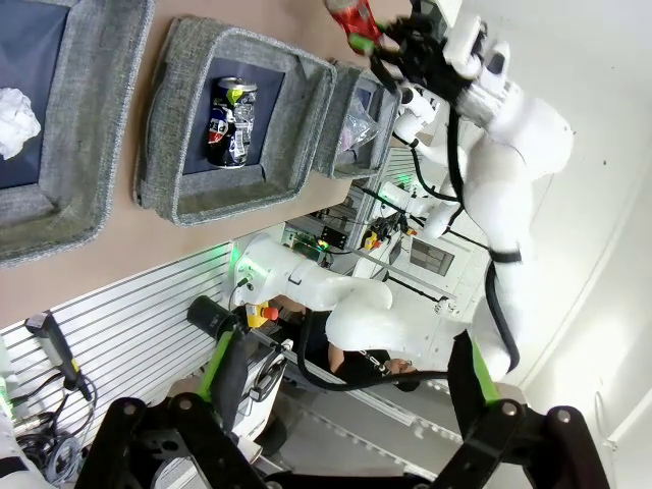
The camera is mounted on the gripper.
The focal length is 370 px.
(1) Give the depth of the surface at (256, 29) relative to the camera.
Solution: About 0.43m
(2) How far does the camera sit from the surface at (74, 391)?
Solution: About 0.54m
(3) Can you tell me which is farther away, the surface at (546, 183) or the surface at (189, 95)?
Solution: The surface at (546, 183)
